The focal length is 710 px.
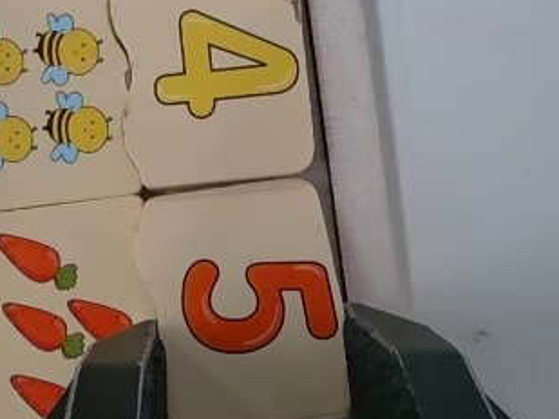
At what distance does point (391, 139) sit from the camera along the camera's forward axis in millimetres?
117

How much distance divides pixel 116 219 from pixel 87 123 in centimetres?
1.6

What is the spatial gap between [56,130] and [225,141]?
27mm

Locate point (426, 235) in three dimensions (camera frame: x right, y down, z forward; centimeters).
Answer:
(2.4, 0.4, 11.7)

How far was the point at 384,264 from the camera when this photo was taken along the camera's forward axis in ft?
0.376

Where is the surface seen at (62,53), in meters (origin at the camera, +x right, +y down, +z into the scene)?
(-0.034, -0.025, 0.110)

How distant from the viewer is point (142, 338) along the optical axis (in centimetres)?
9.2

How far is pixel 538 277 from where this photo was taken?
120mm

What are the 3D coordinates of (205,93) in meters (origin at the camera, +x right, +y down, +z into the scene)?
(-0.011, -0.018, 0.110)

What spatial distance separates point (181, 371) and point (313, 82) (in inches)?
1.99

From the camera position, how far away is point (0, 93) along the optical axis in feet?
0.358

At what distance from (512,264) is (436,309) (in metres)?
0.015

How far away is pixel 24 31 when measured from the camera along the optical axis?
0.110 meters

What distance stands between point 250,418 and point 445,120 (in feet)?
0.187

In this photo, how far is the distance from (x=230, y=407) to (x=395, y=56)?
0.061 meters

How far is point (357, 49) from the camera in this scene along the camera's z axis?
116 millimetres

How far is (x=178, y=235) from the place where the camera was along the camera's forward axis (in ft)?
0.359

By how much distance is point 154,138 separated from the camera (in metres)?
0.110
